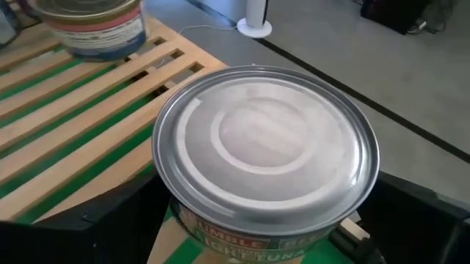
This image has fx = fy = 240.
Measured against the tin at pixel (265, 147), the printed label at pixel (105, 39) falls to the left in the image.
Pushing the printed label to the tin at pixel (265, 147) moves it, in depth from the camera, closer
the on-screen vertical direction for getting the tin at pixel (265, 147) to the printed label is up
